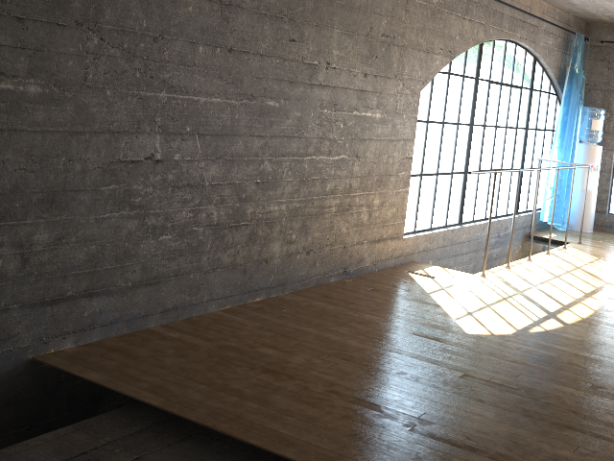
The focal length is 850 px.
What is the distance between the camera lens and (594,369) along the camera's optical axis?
459 cm

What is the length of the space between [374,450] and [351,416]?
0.32 metres

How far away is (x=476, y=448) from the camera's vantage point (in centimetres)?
342

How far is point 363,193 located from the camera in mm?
6098

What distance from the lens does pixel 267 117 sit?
16.3 feet

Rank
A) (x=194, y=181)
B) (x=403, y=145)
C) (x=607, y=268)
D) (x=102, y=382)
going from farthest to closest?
(x=607, y=268) > (x=403, y=145) > (x=194, y=181) > (x=102, y=382)

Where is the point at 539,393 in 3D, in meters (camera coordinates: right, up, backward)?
(1.10, -0.76, -4.12)

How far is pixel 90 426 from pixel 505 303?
128 inches

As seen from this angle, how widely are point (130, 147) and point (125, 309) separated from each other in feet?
2.65

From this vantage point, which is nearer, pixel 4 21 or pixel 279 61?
pixel 4 21

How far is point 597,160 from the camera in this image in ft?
32.2

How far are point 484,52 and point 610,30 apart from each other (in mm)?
20573

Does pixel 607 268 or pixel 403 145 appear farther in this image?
pixel 607 268

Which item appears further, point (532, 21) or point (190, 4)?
point (532, 21)

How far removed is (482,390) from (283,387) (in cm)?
95

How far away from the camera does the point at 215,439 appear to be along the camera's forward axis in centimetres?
346

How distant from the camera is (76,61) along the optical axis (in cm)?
374

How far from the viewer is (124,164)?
4.11 metres

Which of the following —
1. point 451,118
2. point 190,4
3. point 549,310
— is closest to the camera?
point 190,4

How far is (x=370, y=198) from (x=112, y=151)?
2575 mm

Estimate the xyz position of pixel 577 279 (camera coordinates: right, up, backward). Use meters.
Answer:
(2.22, -0.41, -6.99)

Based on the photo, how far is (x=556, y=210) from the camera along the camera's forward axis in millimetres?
9352

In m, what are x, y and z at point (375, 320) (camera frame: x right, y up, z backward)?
(0.41, -0.52, -5.10)
